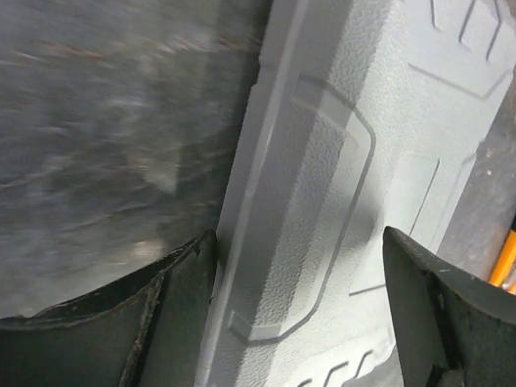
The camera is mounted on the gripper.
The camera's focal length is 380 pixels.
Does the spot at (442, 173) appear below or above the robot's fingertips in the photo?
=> Above
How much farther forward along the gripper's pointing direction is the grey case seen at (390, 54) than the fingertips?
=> Approx. 1.0in
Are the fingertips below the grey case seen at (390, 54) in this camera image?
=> Yes
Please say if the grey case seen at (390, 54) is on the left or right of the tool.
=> Right
